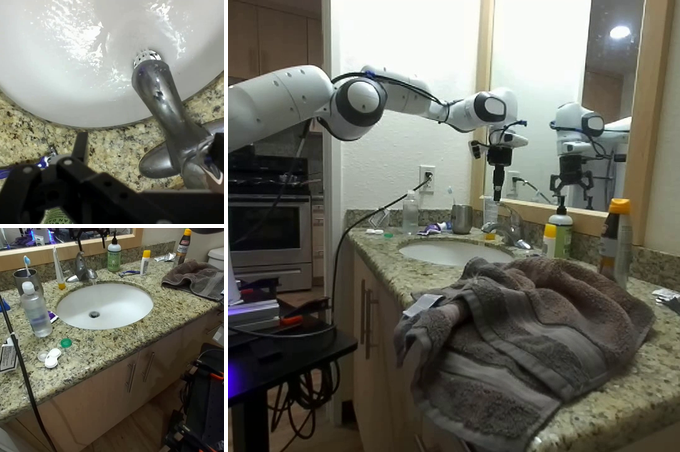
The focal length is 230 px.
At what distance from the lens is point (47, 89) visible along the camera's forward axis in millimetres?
330

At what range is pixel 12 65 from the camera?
325mm

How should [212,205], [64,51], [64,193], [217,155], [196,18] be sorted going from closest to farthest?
[212,205], [64,193], [217,155], [196,18], [64,51]

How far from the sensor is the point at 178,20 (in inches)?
10.84

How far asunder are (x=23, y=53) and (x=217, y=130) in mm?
278

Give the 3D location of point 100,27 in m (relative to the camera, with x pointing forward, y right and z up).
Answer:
(0.291, -0.014, 0.107)

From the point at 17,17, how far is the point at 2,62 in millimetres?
67

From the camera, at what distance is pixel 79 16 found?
289mm

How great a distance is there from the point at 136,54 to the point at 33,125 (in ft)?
0.584

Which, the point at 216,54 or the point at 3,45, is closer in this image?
the point at 216,54

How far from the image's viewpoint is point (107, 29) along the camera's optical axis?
0.952 ft

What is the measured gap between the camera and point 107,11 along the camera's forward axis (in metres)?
0.283

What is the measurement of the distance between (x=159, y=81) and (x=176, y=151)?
87 mm

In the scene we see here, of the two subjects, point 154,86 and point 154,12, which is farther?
point 154,12

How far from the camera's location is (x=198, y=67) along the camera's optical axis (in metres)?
0.289

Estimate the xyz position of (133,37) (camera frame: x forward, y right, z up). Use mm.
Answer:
(289, 26, 94)

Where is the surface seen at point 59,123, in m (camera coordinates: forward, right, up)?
(0.342, -0.078, -0.017)

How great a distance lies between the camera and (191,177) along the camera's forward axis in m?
0.250

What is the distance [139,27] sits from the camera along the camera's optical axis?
0.931ft

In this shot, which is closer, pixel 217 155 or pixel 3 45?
pixel 217 155

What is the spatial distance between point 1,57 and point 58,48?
0.086m

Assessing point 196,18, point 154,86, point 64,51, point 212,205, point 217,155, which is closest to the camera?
point 212,205

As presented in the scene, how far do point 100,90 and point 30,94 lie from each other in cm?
10.5
